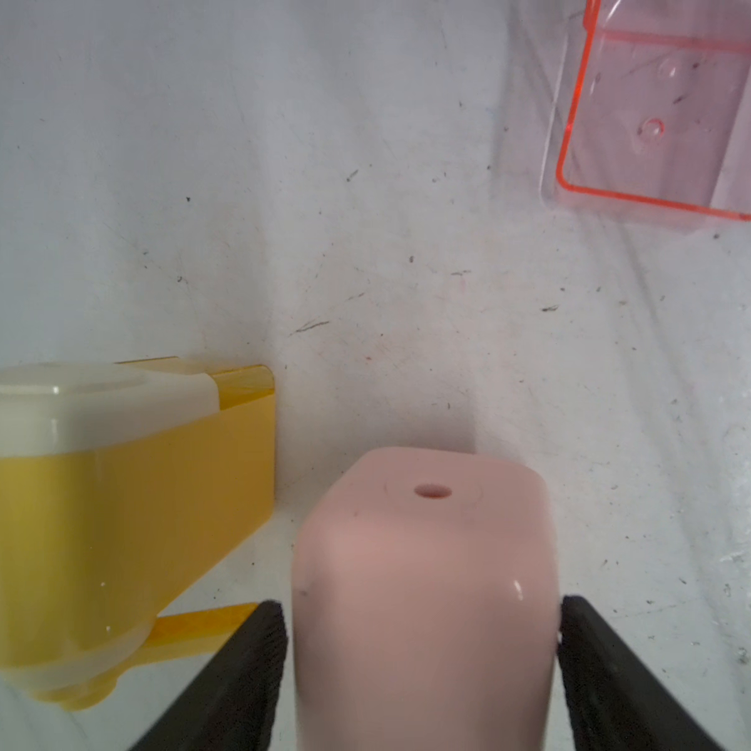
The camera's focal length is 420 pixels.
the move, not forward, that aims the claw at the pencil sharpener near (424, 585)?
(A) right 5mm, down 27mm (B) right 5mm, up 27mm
B
